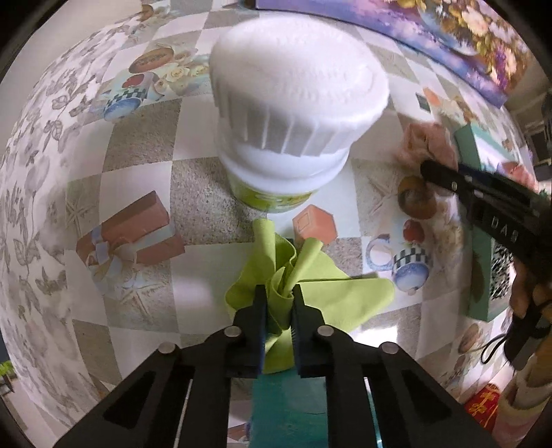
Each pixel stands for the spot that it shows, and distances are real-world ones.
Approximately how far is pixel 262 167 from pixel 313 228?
8.2 centimetres

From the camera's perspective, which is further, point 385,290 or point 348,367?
point 385,290

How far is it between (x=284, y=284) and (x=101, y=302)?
143mm

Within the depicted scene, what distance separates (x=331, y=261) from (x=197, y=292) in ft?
0.294

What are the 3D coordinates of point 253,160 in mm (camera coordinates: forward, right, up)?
(63, -7, 24)

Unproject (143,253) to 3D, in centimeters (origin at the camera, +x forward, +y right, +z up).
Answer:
(12.5, -9.1, -1.2)

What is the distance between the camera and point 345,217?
143 mm

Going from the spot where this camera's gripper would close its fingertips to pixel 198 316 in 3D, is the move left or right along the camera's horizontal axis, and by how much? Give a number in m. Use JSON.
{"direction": "left", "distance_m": 0.051}

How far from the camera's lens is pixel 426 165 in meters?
0.132

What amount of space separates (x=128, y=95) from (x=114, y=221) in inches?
4.78

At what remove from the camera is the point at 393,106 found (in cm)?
15.6

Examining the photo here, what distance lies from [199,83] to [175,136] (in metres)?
0.058

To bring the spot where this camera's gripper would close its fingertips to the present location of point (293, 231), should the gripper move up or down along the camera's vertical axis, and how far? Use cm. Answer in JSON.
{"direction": "up", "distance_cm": 3.8}

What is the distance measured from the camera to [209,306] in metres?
0.129

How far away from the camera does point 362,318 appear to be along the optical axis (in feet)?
0.427

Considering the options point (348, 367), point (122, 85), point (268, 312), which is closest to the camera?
point (348, 367)

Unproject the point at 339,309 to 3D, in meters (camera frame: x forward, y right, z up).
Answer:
(0.131, 0.043, -0.049)

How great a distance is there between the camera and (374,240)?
144 mm

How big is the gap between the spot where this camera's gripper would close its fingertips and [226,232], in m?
0.049

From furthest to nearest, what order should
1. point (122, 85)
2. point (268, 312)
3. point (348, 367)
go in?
point (122, 85), point (268, 312), point (348, 367)

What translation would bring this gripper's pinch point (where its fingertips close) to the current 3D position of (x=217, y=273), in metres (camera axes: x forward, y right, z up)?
(0.000, -0.037, 0.011)

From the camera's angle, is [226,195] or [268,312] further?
[226,195]

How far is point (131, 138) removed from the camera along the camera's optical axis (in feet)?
0.419

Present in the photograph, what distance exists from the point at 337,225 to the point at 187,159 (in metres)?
0.114

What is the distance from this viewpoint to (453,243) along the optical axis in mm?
155

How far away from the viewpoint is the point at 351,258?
0.141 m

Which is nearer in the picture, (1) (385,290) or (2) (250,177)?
(2) (250,177)
